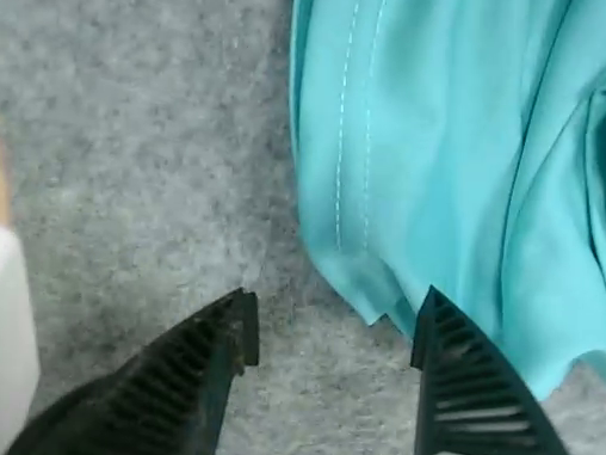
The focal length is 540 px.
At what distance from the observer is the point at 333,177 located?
136 mm

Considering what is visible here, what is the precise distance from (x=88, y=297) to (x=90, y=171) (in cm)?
3.7

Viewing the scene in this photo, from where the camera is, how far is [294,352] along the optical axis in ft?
0.545

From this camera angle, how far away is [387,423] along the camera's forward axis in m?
0.187

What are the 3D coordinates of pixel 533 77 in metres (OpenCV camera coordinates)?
(0.057, -0.037, 0.137)

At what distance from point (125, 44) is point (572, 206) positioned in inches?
4.67

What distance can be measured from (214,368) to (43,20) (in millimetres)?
81

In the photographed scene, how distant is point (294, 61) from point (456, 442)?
0.086 m

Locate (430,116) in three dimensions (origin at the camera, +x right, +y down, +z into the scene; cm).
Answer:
(3.1, -2.7, 13.4)

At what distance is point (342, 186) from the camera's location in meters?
0.138

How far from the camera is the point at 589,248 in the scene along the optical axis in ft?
0.491

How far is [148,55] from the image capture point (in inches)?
4.78

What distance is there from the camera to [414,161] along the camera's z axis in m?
0.137

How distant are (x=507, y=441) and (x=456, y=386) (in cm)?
1.3

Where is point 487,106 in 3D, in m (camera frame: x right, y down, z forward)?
(0.046, -0.030, 0.137)

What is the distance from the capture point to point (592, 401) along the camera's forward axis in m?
0.200

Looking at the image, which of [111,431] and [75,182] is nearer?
[111,431]

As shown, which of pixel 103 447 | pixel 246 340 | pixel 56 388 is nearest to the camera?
pixel 103 447

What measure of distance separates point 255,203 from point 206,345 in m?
0.046

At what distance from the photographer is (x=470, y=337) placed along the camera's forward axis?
4.33 inches

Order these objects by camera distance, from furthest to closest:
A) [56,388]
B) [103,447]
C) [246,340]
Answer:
[56,388], [246,340], [103,447]

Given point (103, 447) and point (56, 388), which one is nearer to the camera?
point (103, 447)

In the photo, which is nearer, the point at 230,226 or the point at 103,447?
the point at 103,447
